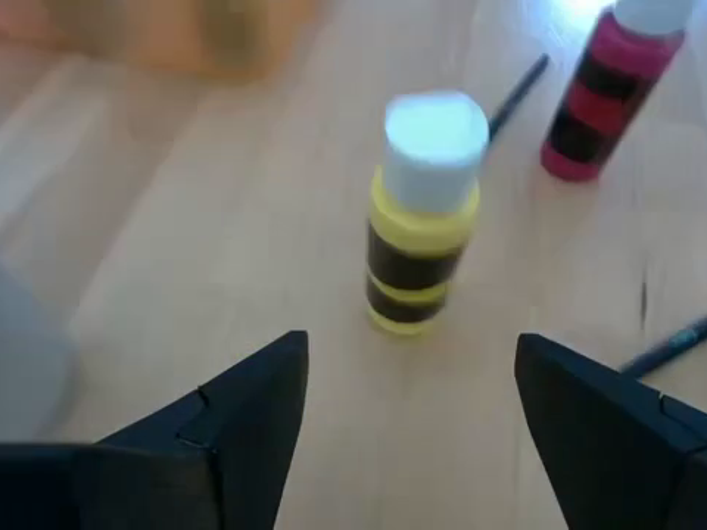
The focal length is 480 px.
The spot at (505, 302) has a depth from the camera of 207 millimeters.
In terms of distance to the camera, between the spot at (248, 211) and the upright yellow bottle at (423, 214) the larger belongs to the spot at (248, 211).
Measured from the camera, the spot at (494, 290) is 210 millimeters away.
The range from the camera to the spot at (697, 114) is 272 millimeters.
